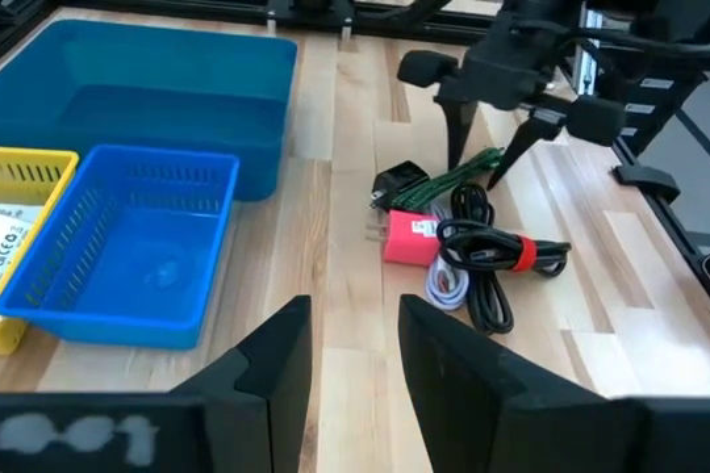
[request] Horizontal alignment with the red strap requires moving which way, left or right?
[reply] Right
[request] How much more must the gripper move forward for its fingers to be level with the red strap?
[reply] 19.3 cm
